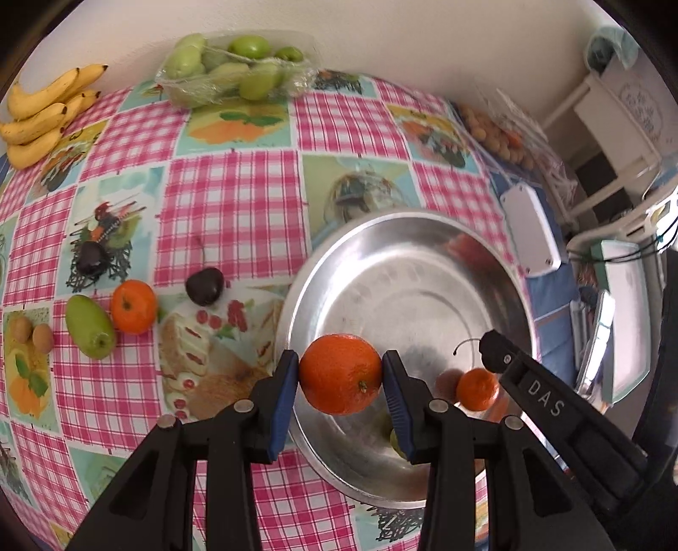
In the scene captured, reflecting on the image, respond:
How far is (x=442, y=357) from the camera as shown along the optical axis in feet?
0.672

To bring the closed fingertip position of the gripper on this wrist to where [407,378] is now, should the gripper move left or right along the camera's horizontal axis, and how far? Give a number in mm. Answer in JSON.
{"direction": "right", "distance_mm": 27}

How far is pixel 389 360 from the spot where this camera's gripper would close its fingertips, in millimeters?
33

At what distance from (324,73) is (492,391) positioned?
43.3 cm

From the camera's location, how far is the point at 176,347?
0.155m

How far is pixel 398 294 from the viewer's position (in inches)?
8.21

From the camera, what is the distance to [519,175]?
0.333m

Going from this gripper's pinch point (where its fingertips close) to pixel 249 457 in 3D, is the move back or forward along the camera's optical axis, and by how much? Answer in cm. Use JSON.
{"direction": "back", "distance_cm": 6.7}

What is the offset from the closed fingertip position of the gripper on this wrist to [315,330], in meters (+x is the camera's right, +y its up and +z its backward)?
(-0.016, 0.008, -0.049)

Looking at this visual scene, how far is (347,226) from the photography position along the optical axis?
0.574 ft

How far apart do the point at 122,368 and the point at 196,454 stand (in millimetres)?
138

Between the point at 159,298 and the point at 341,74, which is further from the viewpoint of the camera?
the point at 341,74

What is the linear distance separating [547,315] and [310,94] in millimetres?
419

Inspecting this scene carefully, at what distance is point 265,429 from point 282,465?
0.382ft

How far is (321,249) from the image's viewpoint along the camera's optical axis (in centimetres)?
16.5

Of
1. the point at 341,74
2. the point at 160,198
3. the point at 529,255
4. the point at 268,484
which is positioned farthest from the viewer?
the point at 341,74

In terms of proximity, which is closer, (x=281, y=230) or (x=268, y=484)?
(x=268, y=484)

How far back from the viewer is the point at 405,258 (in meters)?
0.215

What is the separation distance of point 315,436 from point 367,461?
53 mm

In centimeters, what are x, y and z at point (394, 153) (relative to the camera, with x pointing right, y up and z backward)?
(6.2, 15.1, -25.2)

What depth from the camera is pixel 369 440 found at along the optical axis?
17.1 cm

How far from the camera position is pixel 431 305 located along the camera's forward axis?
21.4 centimetres

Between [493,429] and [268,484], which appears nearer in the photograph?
[493,429]

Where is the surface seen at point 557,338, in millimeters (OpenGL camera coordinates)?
(301, -65, -259)

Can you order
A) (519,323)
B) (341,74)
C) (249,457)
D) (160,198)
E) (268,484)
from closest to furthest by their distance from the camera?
1. (249,457)
2. (268,484)
3. (160,198)
4. (519,323)
5. (341,74)

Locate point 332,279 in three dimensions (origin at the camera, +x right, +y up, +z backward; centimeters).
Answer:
(-0.4, 0.8, -18.4)
